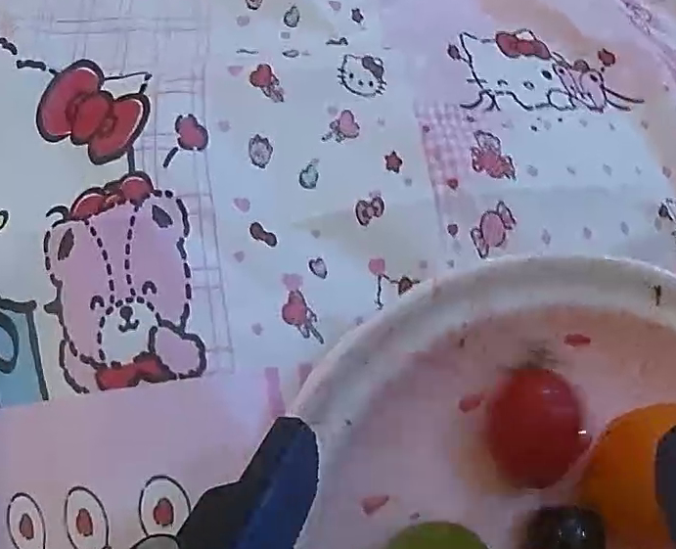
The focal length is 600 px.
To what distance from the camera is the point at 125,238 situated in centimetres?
16.5

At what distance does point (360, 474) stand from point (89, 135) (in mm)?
133

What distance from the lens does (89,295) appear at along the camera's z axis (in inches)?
6.19

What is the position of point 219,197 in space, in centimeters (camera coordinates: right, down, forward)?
(-3.6, -2.3, 17.8)

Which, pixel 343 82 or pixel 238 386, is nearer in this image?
pixel 238 386

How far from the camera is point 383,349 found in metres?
0.158

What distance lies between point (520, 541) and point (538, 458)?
0.028 meters

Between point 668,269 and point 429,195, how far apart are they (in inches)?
3.45

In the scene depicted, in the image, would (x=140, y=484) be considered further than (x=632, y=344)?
No

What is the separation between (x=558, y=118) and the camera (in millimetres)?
209

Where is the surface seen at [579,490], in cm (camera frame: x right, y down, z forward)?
(6.8, 6.4, 15.8)

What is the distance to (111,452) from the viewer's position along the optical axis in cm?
14.6

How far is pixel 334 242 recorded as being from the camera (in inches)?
7.06

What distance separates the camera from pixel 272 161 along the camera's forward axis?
187 mm

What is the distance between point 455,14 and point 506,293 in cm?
13.0

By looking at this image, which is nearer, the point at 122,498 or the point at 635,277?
the point at 122,498

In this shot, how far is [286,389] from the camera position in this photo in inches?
6.20
